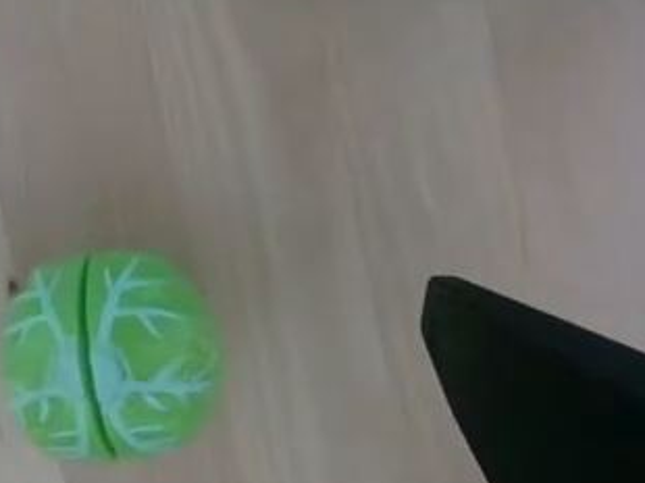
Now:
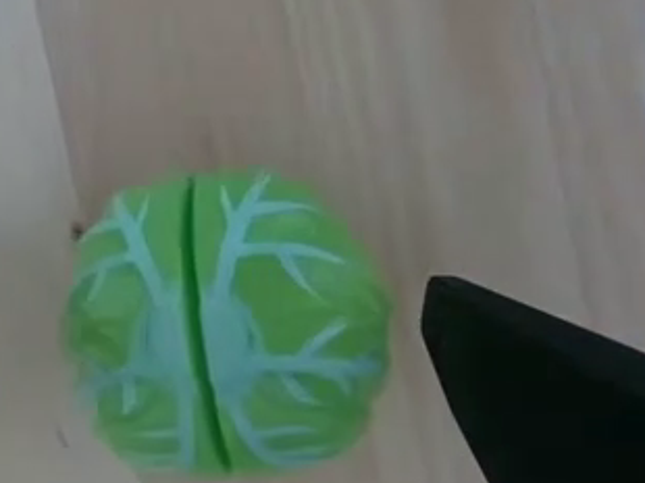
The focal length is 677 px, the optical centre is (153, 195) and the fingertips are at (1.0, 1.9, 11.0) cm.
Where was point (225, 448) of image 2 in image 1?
[110, 441]
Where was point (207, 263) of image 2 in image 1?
[93, 321]
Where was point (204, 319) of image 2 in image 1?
[92, 359]
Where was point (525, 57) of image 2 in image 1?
[334, 150]
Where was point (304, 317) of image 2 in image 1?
[156, 356]
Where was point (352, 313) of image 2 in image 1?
[187, 352]
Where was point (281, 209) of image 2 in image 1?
[142, 284]
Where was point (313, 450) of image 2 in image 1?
[168, 440]
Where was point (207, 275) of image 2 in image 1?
[93, 329]
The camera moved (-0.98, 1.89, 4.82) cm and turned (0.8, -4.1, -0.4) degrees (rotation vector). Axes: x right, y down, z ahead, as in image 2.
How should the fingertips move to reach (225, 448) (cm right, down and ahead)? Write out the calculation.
Same point in image 1: (110, 441)
Lens distortion: small
Without the rotation = (110, 441) rotated by (-0.8, 4.1, 0.4) degrees = (157, 451)
Disparity in x = 157 − 225 = -68 px
Pixels from centre = 157 − 153 = 4 px
Depth = (focal length × move right − pixels from centre × move ahead) ÷ disparity = (677 × (-0.98) − 4 × 4.82) ÷ (-68) = (-663.46 − 19.28) ÷ (-68) = -682.74 ÷ (-68) = 10.0 cm
Right of the camera = (x − centre x) × depth ÷ focal length = (225 − 153) × 10.0 ÷ 677 = 1.1 cm
Down from the camera = (y − centre y) × depth ÷ focal length = (448 − 195) × 10.0 ÷ 677 = 3.7 cm
From the fingertips = (right, down, depth) − fingertips = (1.1, 3.7, 10.0) − (1.0, 1.9, 11.0) = (0.1, 1.8, -1.0) cm
Would closing now pinch that exact spot? maybe
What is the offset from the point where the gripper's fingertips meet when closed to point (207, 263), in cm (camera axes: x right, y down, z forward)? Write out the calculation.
Same point in image 1: (93, 321)
Lens distortion: small
Without the rotation = (93, 321) rotated by (-0.8, 4.1, 0.4) degrees = (141, 330)
Disparity in y = 330 − 263 = 67 px
Pixels from centre = 330 − 195 = 135 px
Depth = (focal length × move down − pixels from centre × move ahead) ÷ disparity = (677 × 1.89 − 135 × 4.82) ÷ 67 = (1279.53 − 650.7) ÷ 67 = 628.83 ÷ 67 = 9.4 cm
Right of the camera = (x − centre x) × depth ÷ focal length = (207 − 153) × 9.4 ÷ 677 = 0.7 cm
Down from the camera = (y − centre y) × depth ÷ focal length = (263 − 195) × 9.4 ÷ 677 = 0.9 cm
From the fingertips = (right, down, depth) − fingertips = (0.7, 0.9, 9.4) − (1.0, 1.9, 11.0) = (-0.3, -1.0, -1.6) cm
Would closing now pinch that exact spot? maybe
